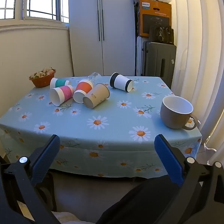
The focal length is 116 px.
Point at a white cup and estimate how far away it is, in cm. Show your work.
Location: (121, 82)
Edge pixels: (110, 78), (132, 88)
Apparent size = √((132 - 110)² + (88 - 78)²) = 24 px
Real size ≈ 10.9 cm
Distance from the camera = focal length · real size / apparent size = 116 · 10.9 / 24 = 52.7 cm
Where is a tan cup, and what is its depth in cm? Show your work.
Location: (96, 96)
Edge pixels: (85, 106), (106, 87)
Apparent size = √((106 - 85)² + (106 - 87)²) = 28 px
Real size ≈ 10.3 cm
Distance from the camera = focal length · real size / apparent size = 116 · 10.3 / 28 = 42.7 cm
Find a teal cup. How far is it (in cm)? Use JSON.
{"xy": [60, 83], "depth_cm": 50.7}
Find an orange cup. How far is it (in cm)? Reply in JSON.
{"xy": [83, 90], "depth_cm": 42.3}
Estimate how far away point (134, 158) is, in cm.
30.8
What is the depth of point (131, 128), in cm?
31.7
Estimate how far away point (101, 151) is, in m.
0.303
